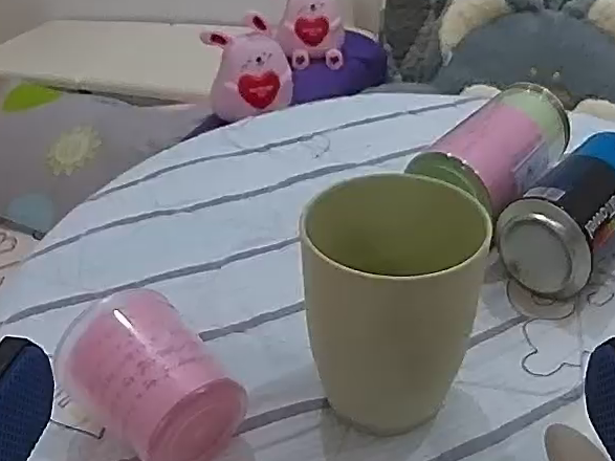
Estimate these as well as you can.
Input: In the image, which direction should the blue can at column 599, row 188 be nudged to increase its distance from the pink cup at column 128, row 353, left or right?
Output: right
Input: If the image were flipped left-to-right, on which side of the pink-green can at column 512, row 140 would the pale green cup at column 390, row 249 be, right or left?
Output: right
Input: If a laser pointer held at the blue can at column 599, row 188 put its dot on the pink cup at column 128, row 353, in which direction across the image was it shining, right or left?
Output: left
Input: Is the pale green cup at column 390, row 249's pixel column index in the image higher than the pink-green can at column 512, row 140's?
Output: no
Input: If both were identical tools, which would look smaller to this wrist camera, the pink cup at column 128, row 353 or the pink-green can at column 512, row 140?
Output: the pink-green can
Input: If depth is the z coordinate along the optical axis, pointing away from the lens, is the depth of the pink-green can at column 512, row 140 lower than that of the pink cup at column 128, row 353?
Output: no
